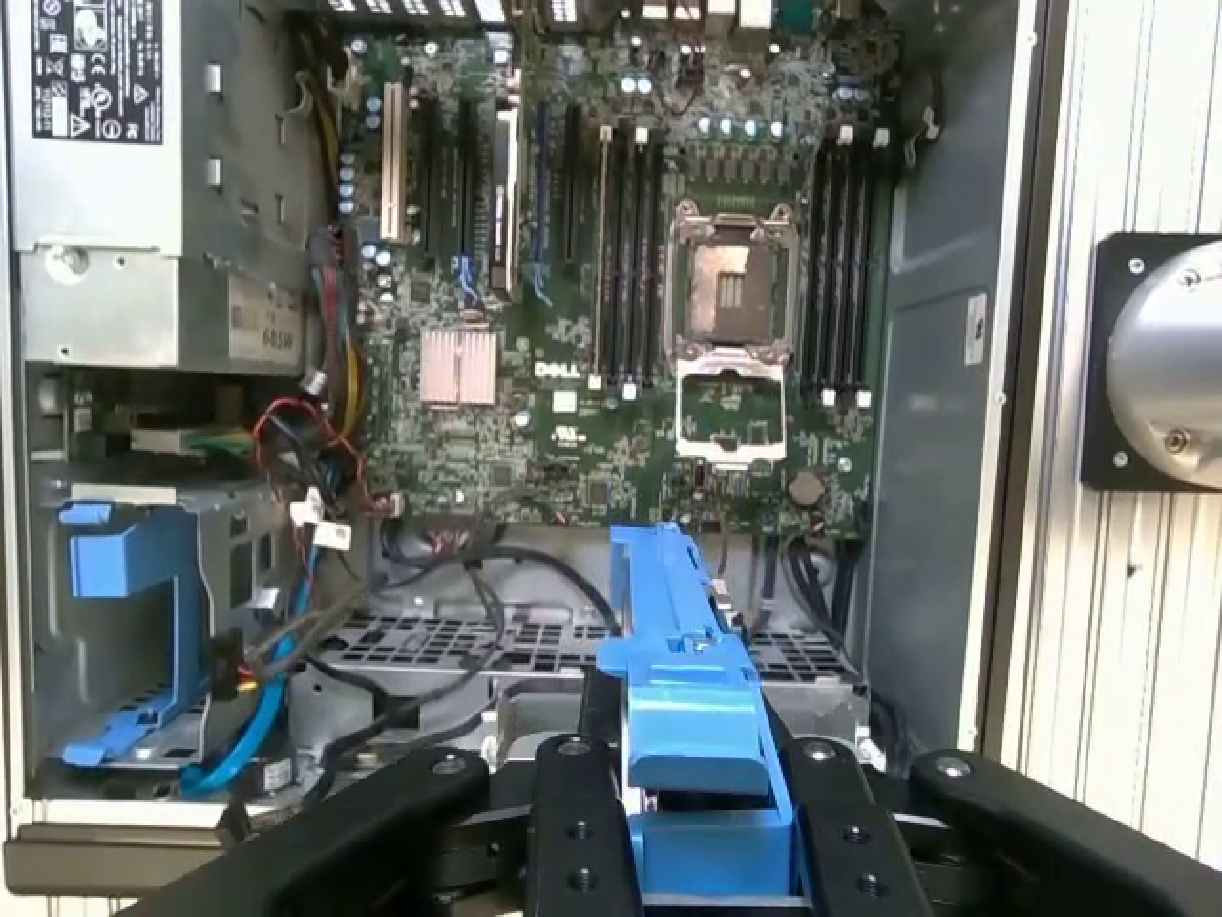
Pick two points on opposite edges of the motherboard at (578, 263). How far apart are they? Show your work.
True size ~ 30.9 cm
Endpoints: (353, 254), (879, 275)
Size in the image = sqrt((879 - 353)**2 + (275 - 254)**2) = 526 px
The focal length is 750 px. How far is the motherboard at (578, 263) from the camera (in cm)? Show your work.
Distance from the camera = focal length * true size / size in the image = 750 * 30.9 / 526 = 44.1 cm
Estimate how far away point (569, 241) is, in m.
0.43
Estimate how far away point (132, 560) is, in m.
0.32
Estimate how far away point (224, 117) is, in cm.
32.0
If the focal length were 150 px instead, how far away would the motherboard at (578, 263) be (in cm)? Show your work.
Distance from the camera = focal length * true size / size in the image = 150 * 30.9 / 526 = 8.8 cm
